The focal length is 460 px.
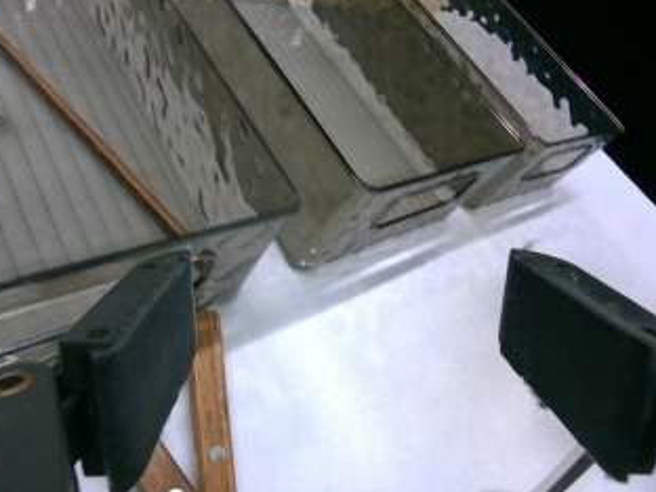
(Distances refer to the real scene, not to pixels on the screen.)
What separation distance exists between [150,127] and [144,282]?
20.6 cm

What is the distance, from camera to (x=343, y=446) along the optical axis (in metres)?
0.213

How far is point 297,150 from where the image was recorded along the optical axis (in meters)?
0.223

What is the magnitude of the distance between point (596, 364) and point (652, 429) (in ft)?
0.037

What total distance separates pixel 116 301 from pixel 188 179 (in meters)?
0.179

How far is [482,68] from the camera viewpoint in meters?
0.478

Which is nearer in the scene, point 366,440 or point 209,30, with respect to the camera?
point 366,440

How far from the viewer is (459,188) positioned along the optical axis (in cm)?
29.5

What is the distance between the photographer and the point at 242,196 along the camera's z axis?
207mm

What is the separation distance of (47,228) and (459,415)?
0.230 metres

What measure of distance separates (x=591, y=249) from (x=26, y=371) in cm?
45.4

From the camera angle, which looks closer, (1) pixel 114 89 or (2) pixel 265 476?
(2) pixel 265 476

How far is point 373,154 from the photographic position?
0.345 meters

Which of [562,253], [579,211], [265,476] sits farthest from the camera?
[579,211]

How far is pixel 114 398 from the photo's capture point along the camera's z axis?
2.56 inches

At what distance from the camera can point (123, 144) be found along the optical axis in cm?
24.7

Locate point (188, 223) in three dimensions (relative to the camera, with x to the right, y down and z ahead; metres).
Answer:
(-0.073, -0.012, 0.237)

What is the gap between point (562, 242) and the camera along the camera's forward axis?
1.317ft

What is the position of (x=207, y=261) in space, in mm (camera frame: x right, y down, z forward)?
(-45, 6, 170)

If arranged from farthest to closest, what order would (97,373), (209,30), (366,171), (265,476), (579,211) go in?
(579,211), (366,171), (209,30), (265,476), (97,373)

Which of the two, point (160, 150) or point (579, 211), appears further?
point (579, 211)

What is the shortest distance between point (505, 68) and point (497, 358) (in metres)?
0.310

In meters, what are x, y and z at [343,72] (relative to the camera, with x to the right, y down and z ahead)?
(0.013, -0.148, 0.389)
